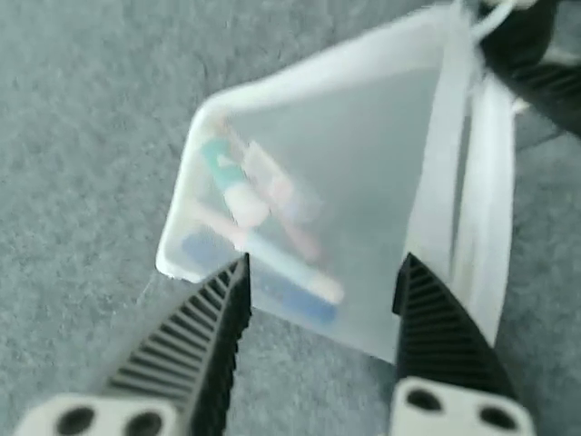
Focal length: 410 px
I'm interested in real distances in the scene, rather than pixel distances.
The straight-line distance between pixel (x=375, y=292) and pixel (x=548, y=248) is 3.9 inches.
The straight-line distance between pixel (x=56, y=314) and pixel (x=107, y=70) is 8.3 inches.
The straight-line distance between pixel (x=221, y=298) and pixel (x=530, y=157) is 8.3 inches.
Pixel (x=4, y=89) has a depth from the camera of 15.7 inches.
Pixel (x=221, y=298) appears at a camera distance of 4.4 inches.
